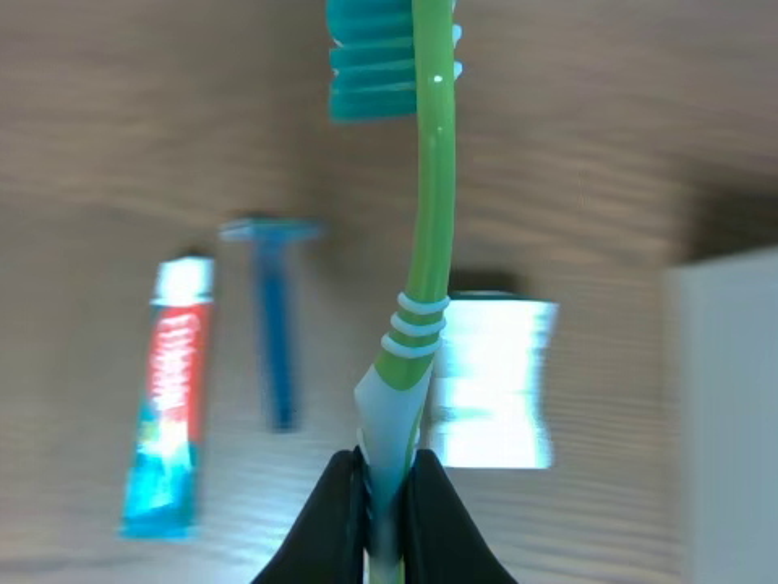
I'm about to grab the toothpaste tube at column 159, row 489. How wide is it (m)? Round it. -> Approximately 0.03 m.
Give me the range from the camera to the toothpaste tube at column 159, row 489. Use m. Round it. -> The depth is 0.28 m.
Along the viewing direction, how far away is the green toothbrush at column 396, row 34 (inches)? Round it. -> It's 3 in away.
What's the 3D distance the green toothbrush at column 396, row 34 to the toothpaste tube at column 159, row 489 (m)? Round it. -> Approximately 0.27 m.
